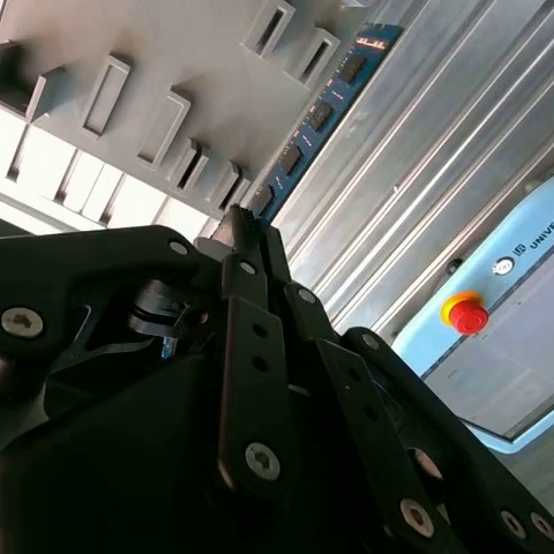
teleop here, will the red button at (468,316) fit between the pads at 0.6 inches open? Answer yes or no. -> No.
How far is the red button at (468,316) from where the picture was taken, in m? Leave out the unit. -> 0.379
